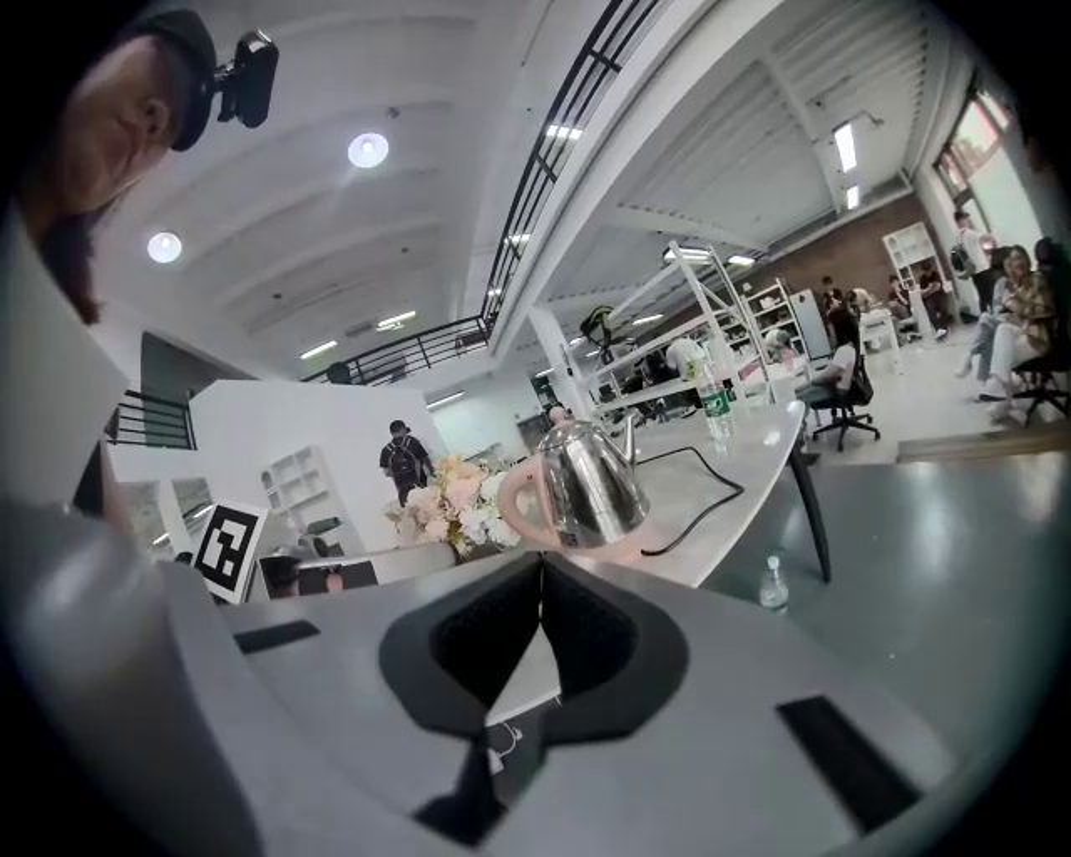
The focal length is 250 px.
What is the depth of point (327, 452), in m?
2.865
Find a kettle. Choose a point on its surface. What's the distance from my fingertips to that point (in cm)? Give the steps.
Where the fingertips would meet: pixel (525, 547), depth: about 10.7 cm
Kettle: pixel (593, 501), depth: about 32.1 cm
Forward = object depth - fingertip depth = 32.1 - 10.7 = 21.4 cm
Right of the fingertips: about 7.6 cm
Down from the fingertips: about 4.2 cm
Distance = sqrt(forward^2 + right^2 + down^2) = sqrt(21.4^2 + 7.6^2 + 4.2^2) = 23.1 cm
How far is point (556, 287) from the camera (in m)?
2.910
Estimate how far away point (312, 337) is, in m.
5.445
